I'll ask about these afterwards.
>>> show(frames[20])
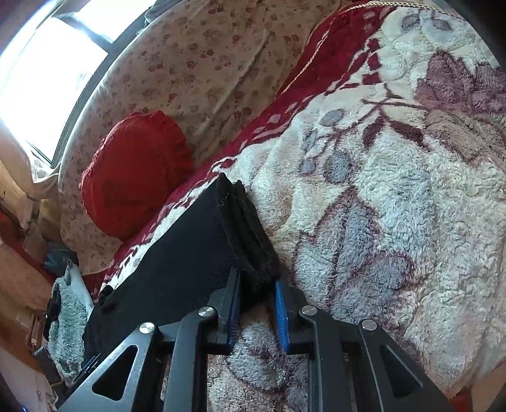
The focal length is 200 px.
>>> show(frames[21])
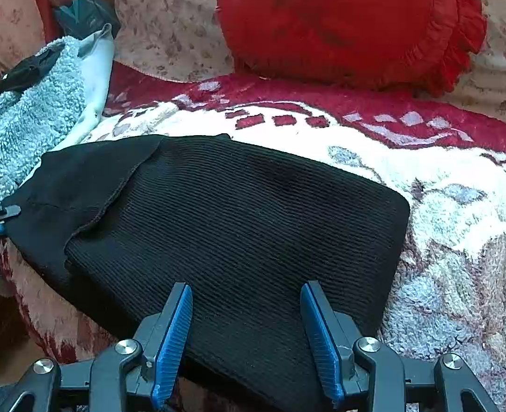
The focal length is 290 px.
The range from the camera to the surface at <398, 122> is two hundred thirty-one millimetres.
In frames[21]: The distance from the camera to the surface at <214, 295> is one hundred twenty millimetres.
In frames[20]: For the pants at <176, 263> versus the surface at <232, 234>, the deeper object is the pants at <176, 263>.
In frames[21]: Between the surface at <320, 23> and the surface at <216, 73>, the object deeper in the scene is the surface at <216, 73>.
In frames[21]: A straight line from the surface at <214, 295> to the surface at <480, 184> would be one hundred seventy-nine millimetres long.
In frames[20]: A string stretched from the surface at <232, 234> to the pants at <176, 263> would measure seventy-two millimetres.
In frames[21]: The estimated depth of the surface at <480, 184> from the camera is one hundred forty-eight millimetres.
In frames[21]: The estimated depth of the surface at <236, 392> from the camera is one hundred six millimetres.
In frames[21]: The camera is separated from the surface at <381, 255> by one hundred nineteen millimetres.
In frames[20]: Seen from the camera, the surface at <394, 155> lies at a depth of eighty-nine millimetres.
